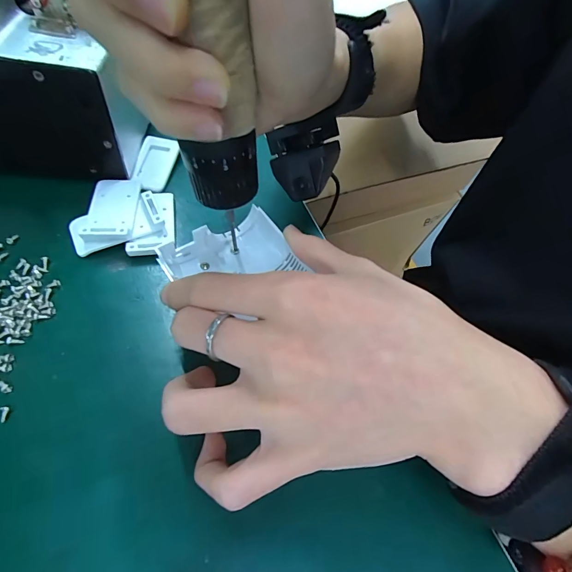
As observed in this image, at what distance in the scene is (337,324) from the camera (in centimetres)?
12.8

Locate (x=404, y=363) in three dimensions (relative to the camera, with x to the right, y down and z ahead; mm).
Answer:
(42, 27, 125)

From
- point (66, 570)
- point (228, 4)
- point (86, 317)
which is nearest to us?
point (228, 4)

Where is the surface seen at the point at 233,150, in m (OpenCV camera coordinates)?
(-0.022, -0.057, 0.148)

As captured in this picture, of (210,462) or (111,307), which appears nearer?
(210,462)

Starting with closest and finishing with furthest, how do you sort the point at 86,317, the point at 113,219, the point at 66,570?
the point at 66,570, the point at 86,317, the point at 113,219

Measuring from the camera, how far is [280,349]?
0.418ft

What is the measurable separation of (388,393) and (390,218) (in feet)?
2.439

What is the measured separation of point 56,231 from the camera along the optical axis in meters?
0.226

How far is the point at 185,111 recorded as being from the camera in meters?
0.123

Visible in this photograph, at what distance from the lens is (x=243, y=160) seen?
155 millimetres

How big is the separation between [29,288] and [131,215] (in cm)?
7.1

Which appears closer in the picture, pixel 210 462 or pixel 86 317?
pixel 210 462

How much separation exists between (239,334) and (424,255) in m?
1.077

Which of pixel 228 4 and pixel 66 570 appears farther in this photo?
pixel 66 570

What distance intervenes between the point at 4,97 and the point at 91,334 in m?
0.142

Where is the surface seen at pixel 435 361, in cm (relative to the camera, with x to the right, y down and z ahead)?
(5.3, 2.7, 12.5)

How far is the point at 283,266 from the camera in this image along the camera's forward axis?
0.212 m

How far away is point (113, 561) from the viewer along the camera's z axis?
0.145 m

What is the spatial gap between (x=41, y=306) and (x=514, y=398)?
0.228 metres

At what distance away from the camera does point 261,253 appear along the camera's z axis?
8.51 inches

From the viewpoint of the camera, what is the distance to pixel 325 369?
0.126 m

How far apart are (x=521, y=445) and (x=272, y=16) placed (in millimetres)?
166
